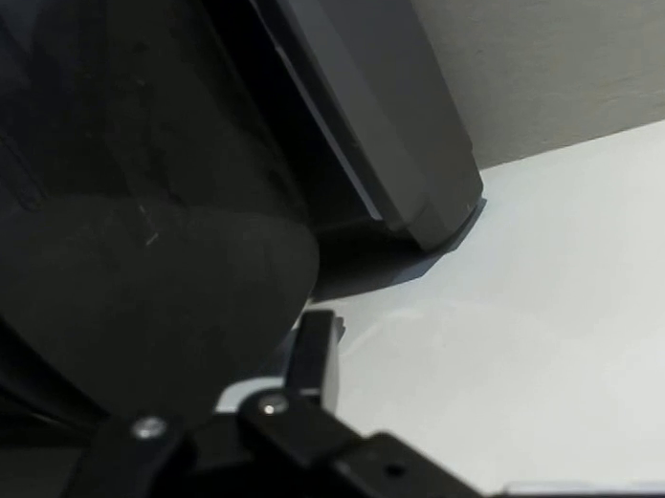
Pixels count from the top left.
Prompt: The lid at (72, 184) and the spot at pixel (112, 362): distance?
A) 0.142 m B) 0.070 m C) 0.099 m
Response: C)

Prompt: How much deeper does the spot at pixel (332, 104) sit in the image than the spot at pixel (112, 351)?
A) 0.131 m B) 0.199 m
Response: B)

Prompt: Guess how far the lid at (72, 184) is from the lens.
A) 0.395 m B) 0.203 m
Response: A)

